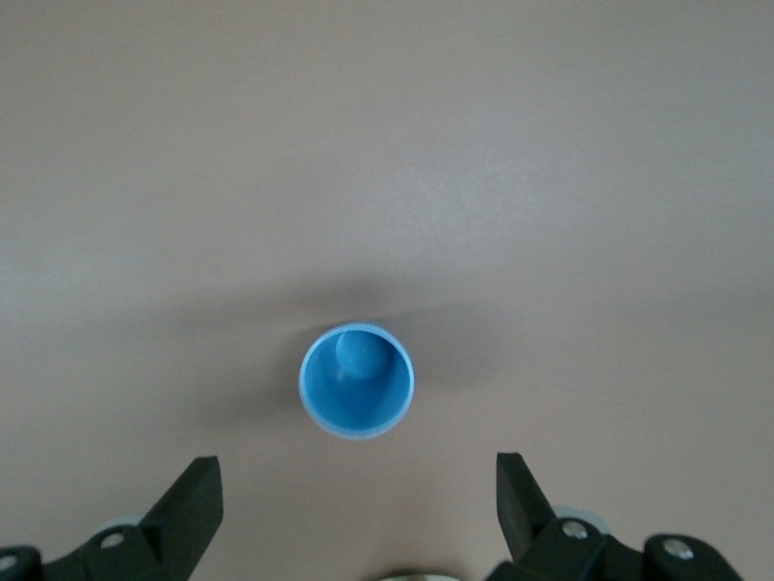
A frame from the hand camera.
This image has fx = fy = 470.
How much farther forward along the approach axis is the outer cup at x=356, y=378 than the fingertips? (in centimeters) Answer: 27.0 centimeters
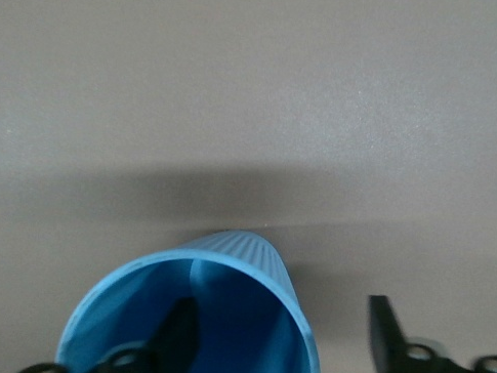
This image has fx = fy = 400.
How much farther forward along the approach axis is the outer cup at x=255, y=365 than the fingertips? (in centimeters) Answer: 2.2 centimeters
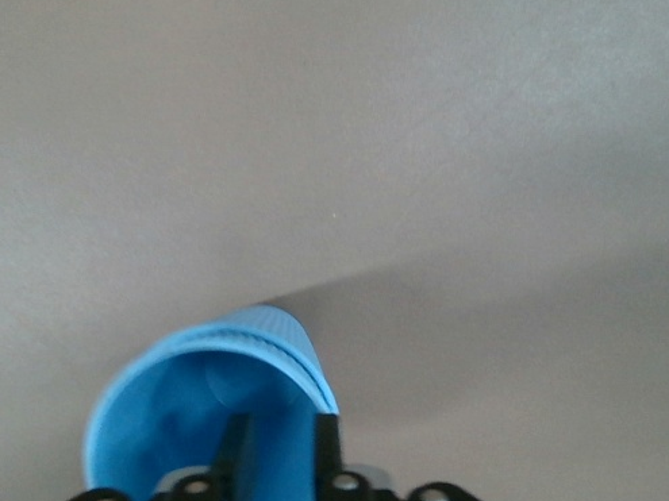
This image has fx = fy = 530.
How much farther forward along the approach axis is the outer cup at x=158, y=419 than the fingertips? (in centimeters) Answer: 4.7 centimeters
